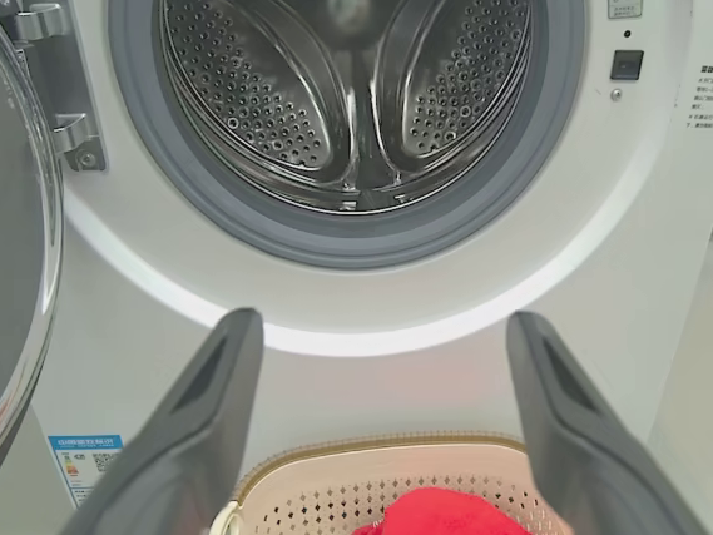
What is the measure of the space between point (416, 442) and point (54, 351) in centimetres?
30.9

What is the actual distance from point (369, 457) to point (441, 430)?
83 mm

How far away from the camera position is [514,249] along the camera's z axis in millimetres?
475

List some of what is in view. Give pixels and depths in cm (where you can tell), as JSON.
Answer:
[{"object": "grey rubber ring", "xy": [130, 38]}, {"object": "perforated steel drum", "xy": [343, 26]}, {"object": "metal hinge", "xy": [55, 65], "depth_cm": 41.2}, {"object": "blue label", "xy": [87, 460]}]

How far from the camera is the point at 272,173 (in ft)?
1.52

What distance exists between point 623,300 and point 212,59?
1.254 feet

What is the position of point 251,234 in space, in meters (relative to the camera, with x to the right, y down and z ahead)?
(-0.079, -0.024, 0.474)

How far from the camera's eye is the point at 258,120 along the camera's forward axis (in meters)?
0.50

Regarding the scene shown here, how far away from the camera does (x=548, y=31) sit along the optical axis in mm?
397

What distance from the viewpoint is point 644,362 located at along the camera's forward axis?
0.53 m

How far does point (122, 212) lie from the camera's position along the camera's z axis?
463mm

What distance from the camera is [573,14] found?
393 millimetres

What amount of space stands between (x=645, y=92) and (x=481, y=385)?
0.28 m

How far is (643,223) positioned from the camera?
46.2 centimetres

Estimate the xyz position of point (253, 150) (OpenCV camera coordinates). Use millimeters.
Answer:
(-77, -89, 475)
